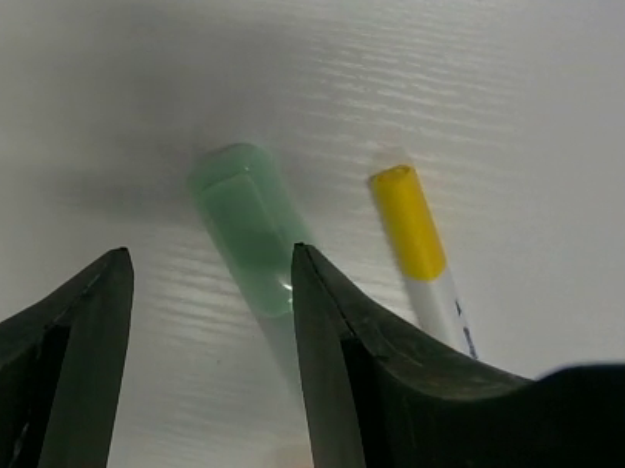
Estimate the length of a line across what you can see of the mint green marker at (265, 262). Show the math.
Real span ≈ 2.4 cm
Endpoints: (235, 278), (312, 239)
Span in the image = √((312 - 235)² + (278 - 239)²) = 86 px
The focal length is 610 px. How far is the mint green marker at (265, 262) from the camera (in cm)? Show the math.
Depth = focal length × real span / span in the image = 610 × 2.4 / 86 = 17.0 cm
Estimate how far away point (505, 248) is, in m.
0.174
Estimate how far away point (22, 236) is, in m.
0.181
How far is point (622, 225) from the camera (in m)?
0.170
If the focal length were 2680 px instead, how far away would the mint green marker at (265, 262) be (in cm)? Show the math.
Depth = focal length × real span / span in the image = 2680 × 2.4 / 86 = 74.8 cm
